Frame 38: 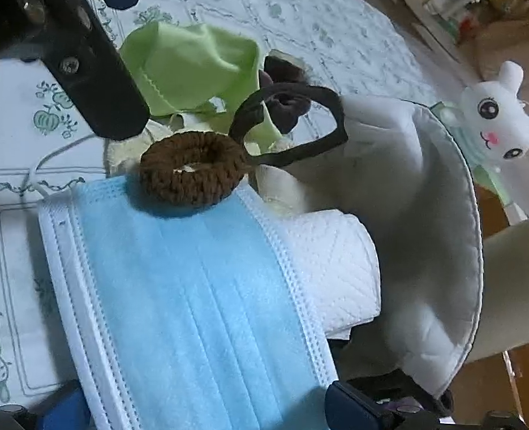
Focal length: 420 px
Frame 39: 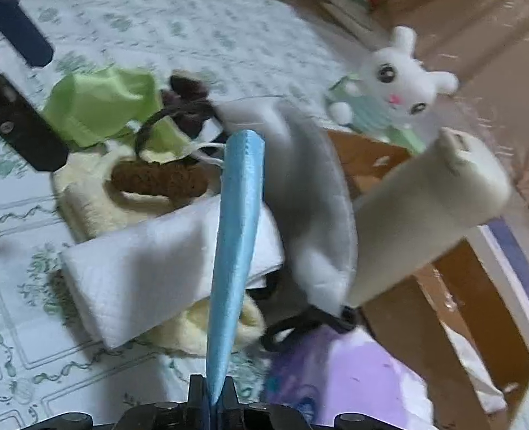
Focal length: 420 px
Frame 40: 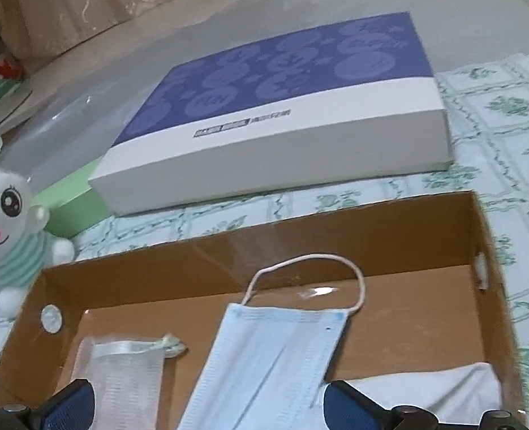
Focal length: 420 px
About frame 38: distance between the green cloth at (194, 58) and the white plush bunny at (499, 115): 44.6 centimetres
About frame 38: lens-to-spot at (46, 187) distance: 15.2 centimetres
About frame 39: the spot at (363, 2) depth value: 194.7 centimetres
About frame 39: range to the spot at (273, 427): 8.8 centimetres
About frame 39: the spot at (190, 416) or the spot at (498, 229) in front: the spot at (190, 416)
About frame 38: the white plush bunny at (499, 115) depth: 47.3 centimetres
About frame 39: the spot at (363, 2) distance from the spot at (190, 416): 225.1 centimetres
